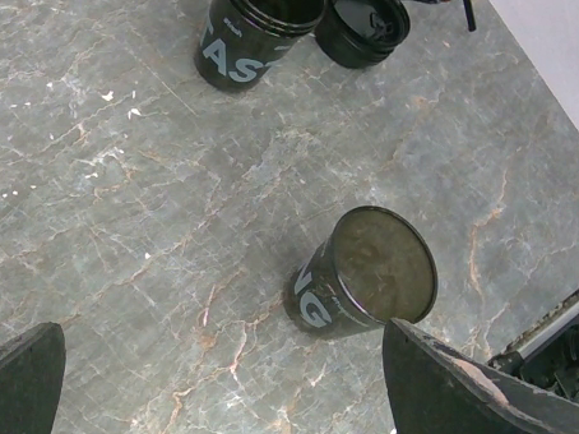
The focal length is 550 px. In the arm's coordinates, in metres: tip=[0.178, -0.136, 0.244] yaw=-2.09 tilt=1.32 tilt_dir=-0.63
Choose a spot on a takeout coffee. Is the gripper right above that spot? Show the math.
Takeout coffee: pixel (361, 273)
Where the gripper would land: (83, 432)
Gap right in the picture: about 0.158 m
Gap up in the picture: about 0.095 m
Picture right, in the arm's axes = (cos(yaw), sin(yaw)) = (cos(-2.09), sin(-2.09)) = (-0.496, -0.868)
Picture up, in the arm's axes = (-sin(yaw), cos(yaw)) = (0.868, -0.496)
Move = gap right * picture right + gap up * picture up = 0.158 * (-0.496, -0.868) + 0.095 * (0.868, -0.496) = (0.004, -0.184) m
Target = tip + move = (0.178, -0.136) + (0.004, -0.184) = (0.182, -0.320) m
Length of the move = sqrt(0.004^2 + (-0.184)^2) = 0.184 m
Lined up (within 0.02 m)? 0.184 >= 0.02, so no
